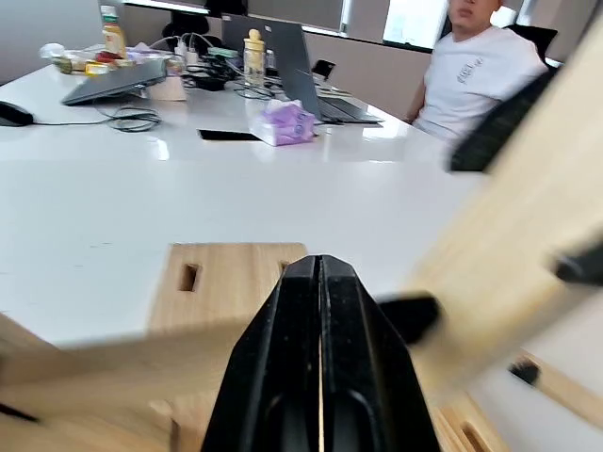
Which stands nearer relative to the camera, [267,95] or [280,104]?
[280,104]

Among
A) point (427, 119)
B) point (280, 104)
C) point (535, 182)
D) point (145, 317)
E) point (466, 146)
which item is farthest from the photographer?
point (427, 119)

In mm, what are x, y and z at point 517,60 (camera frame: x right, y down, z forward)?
(684, -613, 949)

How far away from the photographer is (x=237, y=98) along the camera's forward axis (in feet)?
3.188

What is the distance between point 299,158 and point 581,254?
1.878 feet

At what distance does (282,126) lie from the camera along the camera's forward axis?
638 mm

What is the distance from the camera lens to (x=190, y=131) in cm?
64.2

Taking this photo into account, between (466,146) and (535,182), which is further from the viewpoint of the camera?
(466,146)

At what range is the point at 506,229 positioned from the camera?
0.100 metres

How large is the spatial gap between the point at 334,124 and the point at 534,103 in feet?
2.760

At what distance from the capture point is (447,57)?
1118 millimetres

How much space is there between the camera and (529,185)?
92 mm

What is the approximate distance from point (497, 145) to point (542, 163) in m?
0.023

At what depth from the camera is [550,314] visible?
9.2 centimetres

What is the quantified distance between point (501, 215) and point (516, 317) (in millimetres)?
36

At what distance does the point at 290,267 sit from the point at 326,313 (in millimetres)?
24

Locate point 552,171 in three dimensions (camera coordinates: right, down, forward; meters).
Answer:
(0.072, -0.022, 0.086)

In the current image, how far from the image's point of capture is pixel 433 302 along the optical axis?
12.1 cm

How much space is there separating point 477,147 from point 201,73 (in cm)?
129.7

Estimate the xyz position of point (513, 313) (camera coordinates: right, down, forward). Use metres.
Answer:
(0.068, 0.023, 0.098)

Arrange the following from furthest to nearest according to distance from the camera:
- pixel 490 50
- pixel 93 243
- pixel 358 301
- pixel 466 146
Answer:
pixel 490 50, pixel 93 243, pixel 466 146, pixel 358 301

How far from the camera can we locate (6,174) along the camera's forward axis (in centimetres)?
38.9
